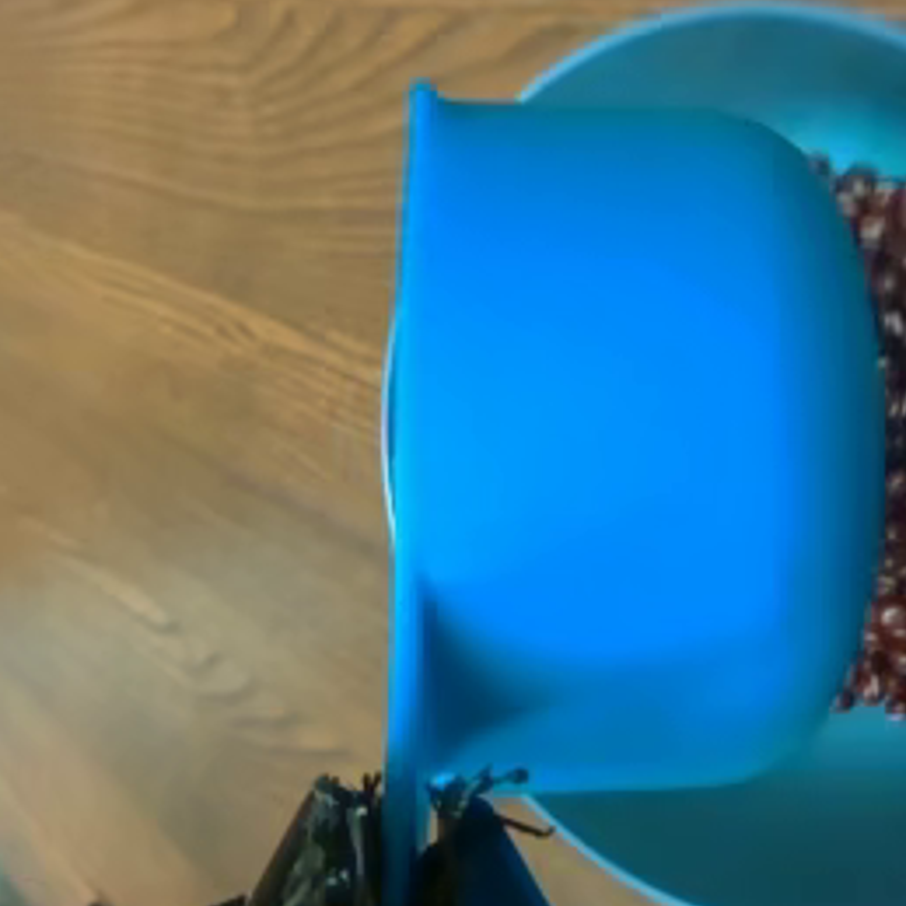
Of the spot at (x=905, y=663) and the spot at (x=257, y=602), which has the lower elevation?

spot at (x=257, y=602)

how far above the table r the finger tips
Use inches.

8.5

